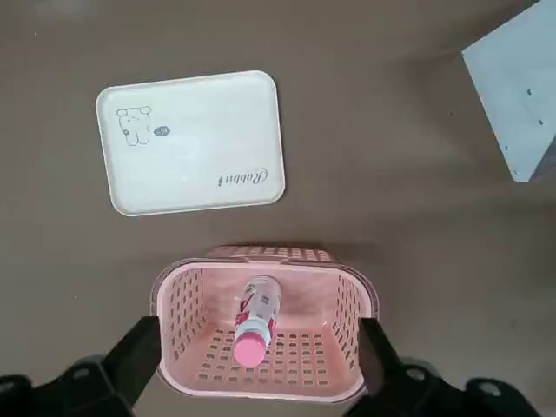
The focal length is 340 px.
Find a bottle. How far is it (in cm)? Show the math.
Position in the image: (254, 322)
Opposite edges: (237, 315), (274, 326)
Size in pixels = sqrt((274 - 237)**2 + (326 - 315)**2) = 39 px
Real size ~ 5.2 cm
Distance = focal length * real size / size in pixels = 340 * 5.2 / 39 = 45.3 cm
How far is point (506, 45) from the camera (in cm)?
44.9
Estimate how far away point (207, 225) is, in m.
0.60
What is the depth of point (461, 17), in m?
0.54
